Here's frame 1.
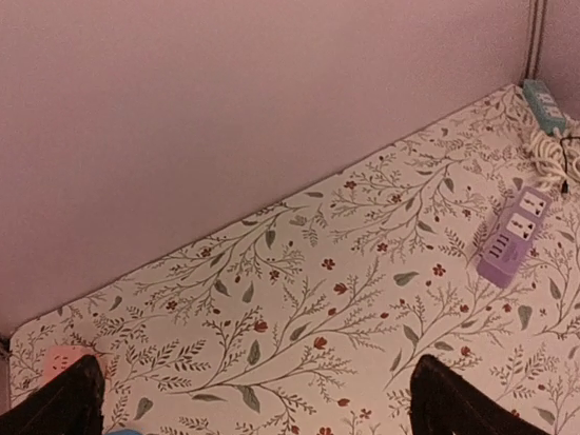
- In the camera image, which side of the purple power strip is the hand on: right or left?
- left
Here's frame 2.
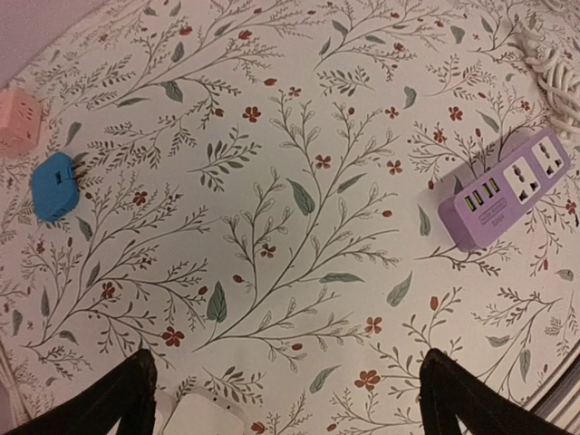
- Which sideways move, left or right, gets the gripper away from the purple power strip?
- left
